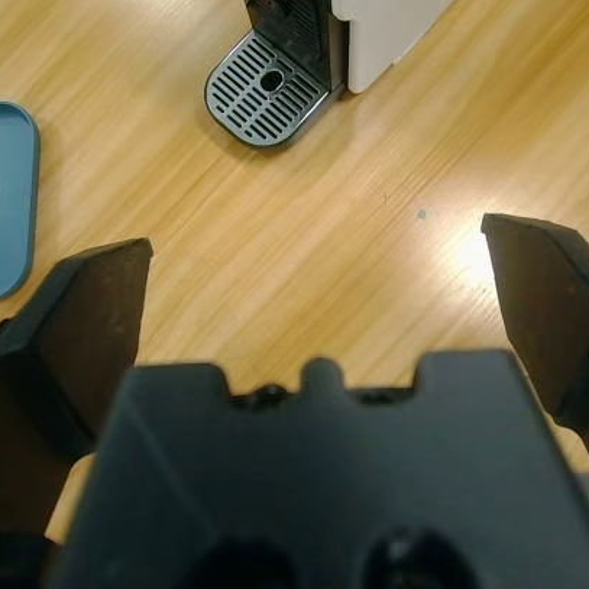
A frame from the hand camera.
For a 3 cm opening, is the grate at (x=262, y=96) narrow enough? no
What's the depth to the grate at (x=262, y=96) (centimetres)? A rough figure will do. That's 34 cm.
